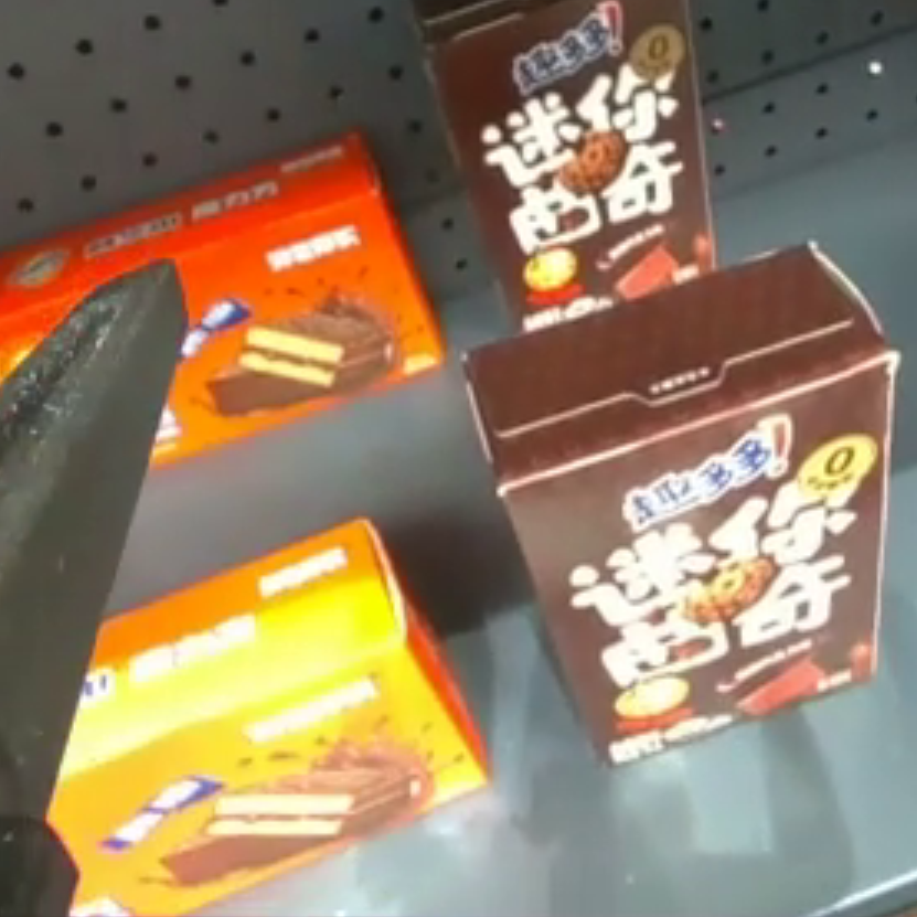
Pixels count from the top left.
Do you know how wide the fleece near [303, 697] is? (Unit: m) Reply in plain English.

I can't spot any fleece.

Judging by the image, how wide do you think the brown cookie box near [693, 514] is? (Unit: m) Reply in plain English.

Width-wise, the brown cookie box near [693, 514] comes in at 0.089 metres.

